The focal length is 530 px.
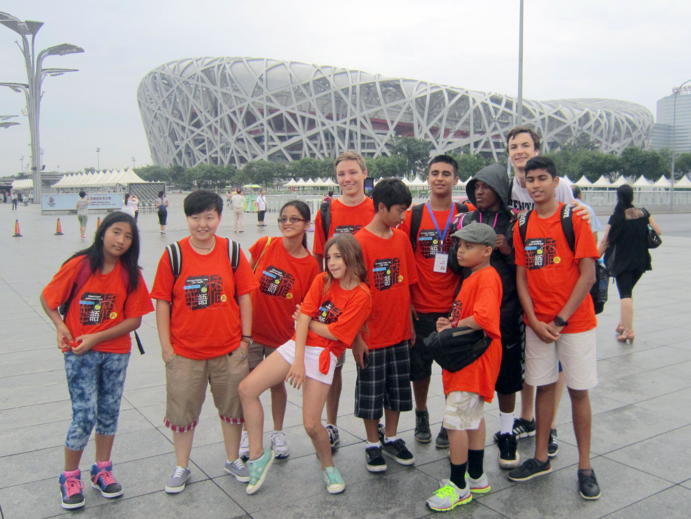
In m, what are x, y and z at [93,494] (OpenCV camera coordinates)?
(-1.31, 1.22, 2.74)

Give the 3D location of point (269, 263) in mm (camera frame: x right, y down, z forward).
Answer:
(-457, 23, 3180)

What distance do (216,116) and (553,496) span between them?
8172 centimetres

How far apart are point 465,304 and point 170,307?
1.56 m

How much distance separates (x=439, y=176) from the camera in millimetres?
3180

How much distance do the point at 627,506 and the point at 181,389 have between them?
2294 mm

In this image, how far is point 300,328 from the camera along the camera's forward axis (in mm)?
2764

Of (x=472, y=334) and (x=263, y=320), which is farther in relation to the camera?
(x=263, y=320)

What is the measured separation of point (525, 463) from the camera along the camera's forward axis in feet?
9.51

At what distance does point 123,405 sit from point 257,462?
5.66 ft

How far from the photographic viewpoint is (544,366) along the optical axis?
2891 mm

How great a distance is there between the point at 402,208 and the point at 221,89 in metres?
78.8

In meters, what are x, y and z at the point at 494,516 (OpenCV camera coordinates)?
(0.71, 1.22, 2.52)

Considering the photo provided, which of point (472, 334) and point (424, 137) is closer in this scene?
point (472, 334)

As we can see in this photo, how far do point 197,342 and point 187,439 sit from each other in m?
0.54

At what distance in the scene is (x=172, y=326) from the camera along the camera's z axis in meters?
2.82

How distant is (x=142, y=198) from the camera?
33.9 meters

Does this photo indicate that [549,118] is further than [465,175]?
Yes

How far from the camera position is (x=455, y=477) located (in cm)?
264

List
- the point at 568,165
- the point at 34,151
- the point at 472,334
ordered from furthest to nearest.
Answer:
the point at 568,165, the point at 34,151, the point at 472,334

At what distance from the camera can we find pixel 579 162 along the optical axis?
161 ft

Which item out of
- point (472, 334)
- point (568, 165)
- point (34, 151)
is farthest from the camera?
point (568, 165)

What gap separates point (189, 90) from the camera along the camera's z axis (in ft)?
260
